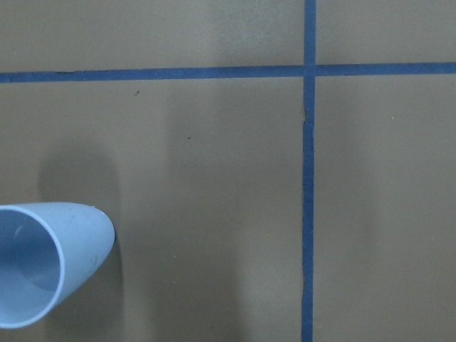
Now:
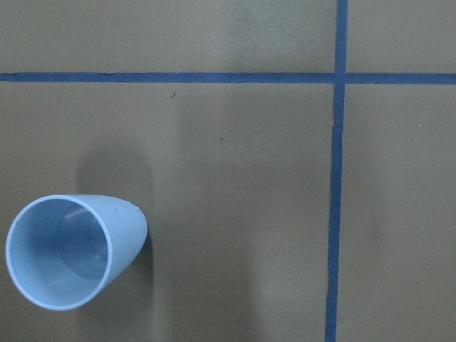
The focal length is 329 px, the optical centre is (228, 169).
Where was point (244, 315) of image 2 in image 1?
[219, 320]
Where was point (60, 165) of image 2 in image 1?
[21, 170]
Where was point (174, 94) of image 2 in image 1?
[137, 92]
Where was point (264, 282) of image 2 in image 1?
[238, 285]
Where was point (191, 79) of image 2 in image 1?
[155, 75]
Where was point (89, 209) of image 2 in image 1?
[38, 219]
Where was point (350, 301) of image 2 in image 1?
[327, 301]
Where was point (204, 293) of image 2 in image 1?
[177, 299]
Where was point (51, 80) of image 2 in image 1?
[7, 80]
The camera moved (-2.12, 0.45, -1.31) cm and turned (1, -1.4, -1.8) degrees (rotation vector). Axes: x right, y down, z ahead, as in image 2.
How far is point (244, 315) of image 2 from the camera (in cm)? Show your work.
In image 1: (219, 320)
Lens distortion: small
Corrected for the turn = (219, 320) rotated by (-1, 1.4, 1.8) degrees = (222, 327)
Disparity in x = 222 - 244 = -22 px
Pixels from centre = 222 - 228 = -6 px
Depth = (focal length * move right - pixels from centre * move ahead) / disparity = (329 * (-2.12) - (-6) * (-1.31)) / (-22) = (-697.48 - 7.86) / (-22) = -705.34 / (-22) = 32.1 cm
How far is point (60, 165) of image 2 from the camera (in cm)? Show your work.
In image 1: (21, 170)
Lens distortion: small
Corrected for the turn = (21, 170) rotated by (-1, 1.4, 1.8) degrees = (32, 169)
Disparity in x = 32 - 60 = -28 px
Pixels from centre = 32 - 228 = -196 px
Depth = (focal length * move right - pixels from centre * move ahead) / disparity = (329 * (-2.12) - (-196) * (-1.31)) / (-28) = (-697.48 - 256.76) / (-28) = -954.24 / (-28) = 34.1 cm
